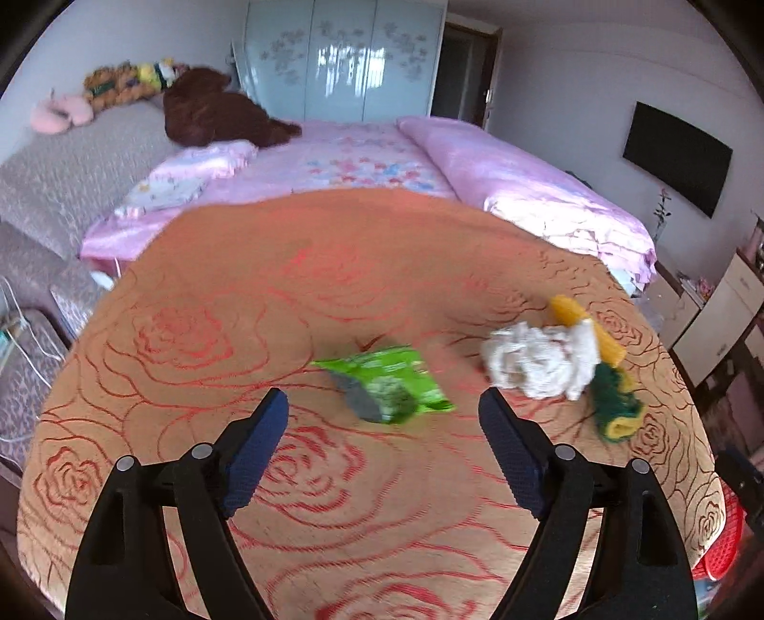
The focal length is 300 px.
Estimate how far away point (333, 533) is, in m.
0.105
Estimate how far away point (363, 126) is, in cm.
175.9
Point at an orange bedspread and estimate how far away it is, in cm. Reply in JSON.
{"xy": [372, 520], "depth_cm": 11.3}
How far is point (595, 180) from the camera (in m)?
1.818
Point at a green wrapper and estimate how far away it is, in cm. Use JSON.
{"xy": [388, 386], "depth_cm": 14.4}
